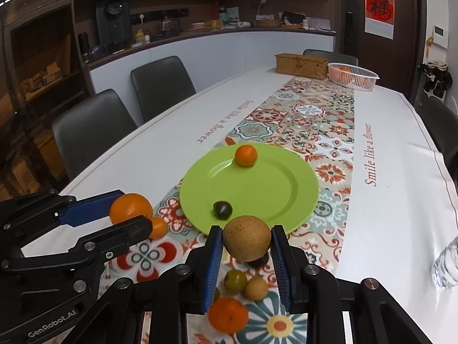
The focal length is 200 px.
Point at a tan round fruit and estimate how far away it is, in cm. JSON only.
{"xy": [246, 237], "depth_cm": 10.7}
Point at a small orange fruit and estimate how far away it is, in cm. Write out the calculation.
Position in the image: (246, 155)
Edges: (234, 155), (257, 155)
Size in the image = 257 - 234 = 23 px
Real size ~ 4.0 cm
Depth = focal length * real size / size in the image = 200 * 4.0 / 23 = 34.8 cm
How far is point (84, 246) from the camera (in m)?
0.079
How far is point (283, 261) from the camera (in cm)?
8.7
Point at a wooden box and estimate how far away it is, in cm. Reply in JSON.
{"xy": [312, 67], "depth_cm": 85.3}
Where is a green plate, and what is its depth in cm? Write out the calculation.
Position in the image: (277, 190)
Edges: (180, 188), (318, 187)
Size in the image = sqrt((318 - 180)**2 + (188 - 187)**2) = 138 px
Real size ~ 22.2 cm
Depth = focal length * real size / size in the image = 200 * 22.2 / 138 = 32.2 cm
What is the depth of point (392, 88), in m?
1.726
